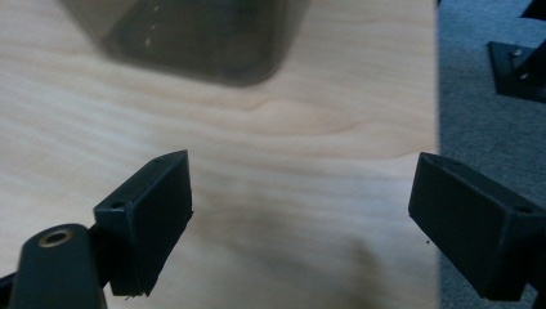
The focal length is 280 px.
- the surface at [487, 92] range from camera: 39.7 in.
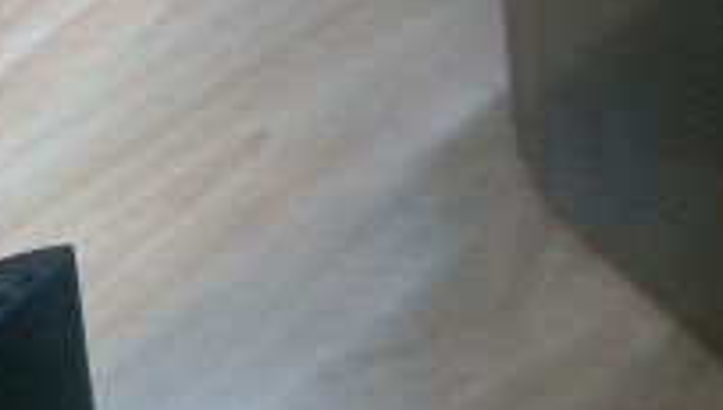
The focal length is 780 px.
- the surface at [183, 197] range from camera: 7.2 in.
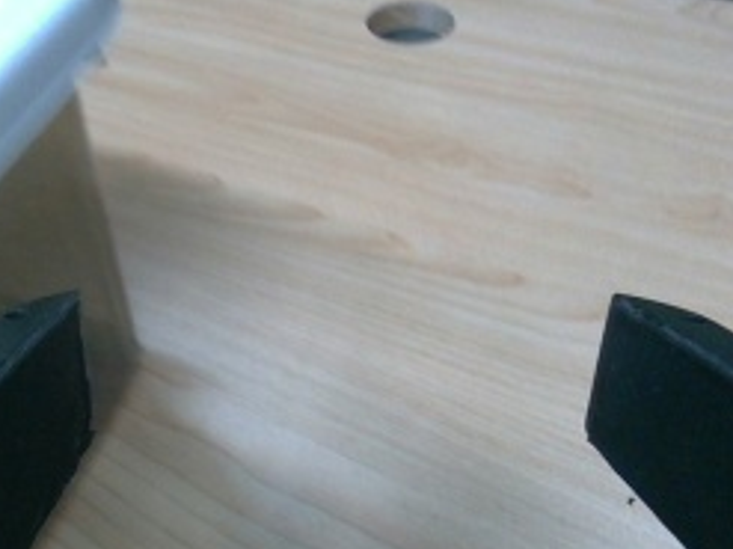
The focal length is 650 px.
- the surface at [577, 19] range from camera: 14.9 in.
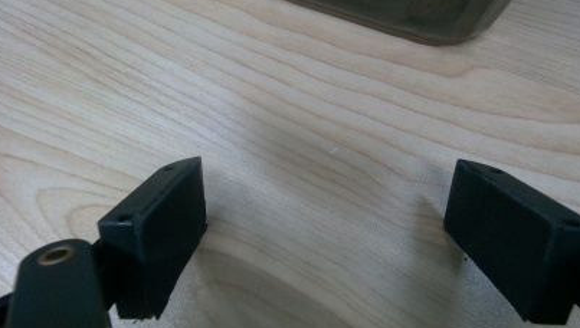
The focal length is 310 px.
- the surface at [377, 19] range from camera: 5.5 in.
